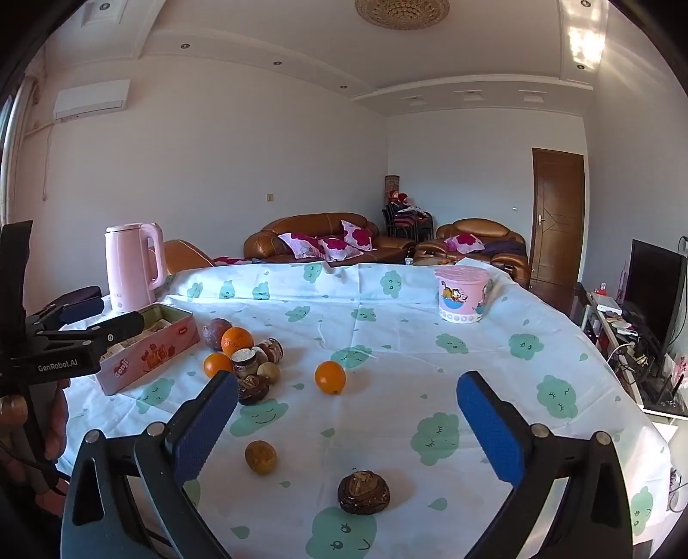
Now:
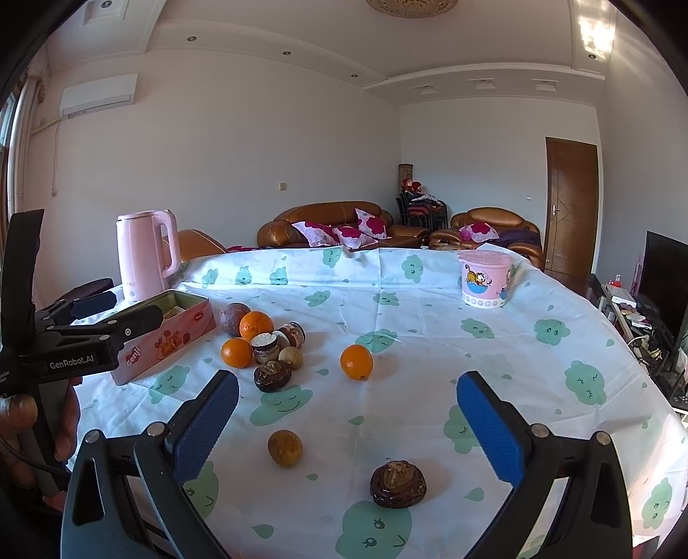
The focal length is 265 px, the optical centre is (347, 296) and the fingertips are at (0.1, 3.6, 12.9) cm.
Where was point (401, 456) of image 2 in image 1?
[368, 467]
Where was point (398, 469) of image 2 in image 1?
[362, 478]
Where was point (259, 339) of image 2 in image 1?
[239, 355]
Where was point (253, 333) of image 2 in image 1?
[234, 349]
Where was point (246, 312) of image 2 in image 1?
[227, 327]
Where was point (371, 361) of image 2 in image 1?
[344, 377]
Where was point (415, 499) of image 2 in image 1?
[379, 506]
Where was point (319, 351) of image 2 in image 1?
[296, 367]
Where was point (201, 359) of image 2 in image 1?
[185, 372]
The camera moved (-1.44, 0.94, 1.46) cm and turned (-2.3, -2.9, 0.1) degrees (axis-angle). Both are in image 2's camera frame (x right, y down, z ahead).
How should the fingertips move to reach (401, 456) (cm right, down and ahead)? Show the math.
In image 1: (368, 467)
Lens distortion: too large to triangulate
Depth by eye: about 17.5 cm
Right of the camera: about 4.2 cm
Down from the camera: about 12.4 cm
Offset = (right, down, depth) - fingertips = (4.2, 12.4, 17.5) - (0.1, 3.6, 12.9) = (4.1, 8.8, 4.6) cm
Between the fingers? no
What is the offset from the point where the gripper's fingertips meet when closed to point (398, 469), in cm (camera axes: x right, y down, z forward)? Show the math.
In image 1: (362, 478)
Lens distortion: too large to triangulate
Depth by eye: about 14.4 cm
Right of the camera: about 3.4 cm
Down from the camera: about 11.3 cm
Offset = (right, down, depth) - fingertips = (3.4, 11.3, 14.4) - (0.1, 3.6, 12.9) = (3.3, 7.7, 1.5) cm
Between the fingers? no
